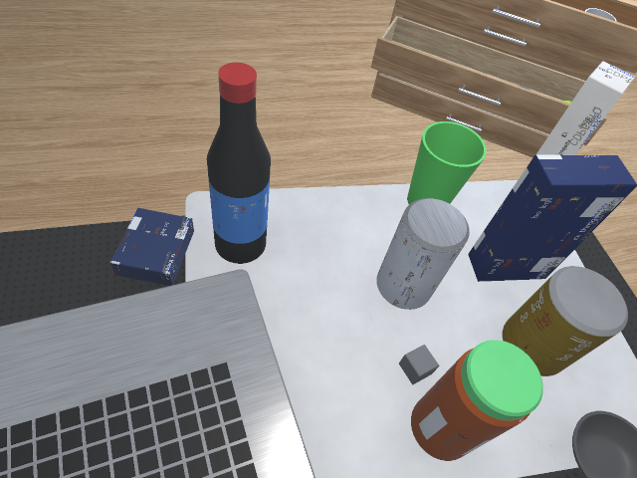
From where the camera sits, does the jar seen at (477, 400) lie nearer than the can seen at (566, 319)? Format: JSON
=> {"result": true}
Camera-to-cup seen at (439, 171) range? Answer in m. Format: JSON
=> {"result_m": 0.54}
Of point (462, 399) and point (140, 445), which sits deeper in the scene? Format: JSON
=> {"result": "point (140, 445)"}
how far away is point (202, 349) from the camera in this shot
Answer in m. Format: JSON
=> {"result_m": 0.46}
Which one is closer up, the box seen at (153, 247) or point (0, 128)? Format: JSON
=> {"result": "box seen at (153, 247)"}
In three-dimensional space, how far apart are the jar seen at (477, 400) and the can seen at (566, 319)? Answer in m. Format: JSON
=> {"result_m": 0.15}
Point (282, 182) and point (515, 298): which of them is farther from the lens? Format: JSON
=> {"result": "point (282, 182)"}
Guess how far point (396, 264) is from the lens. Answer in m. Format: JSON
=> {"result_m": 0.48}
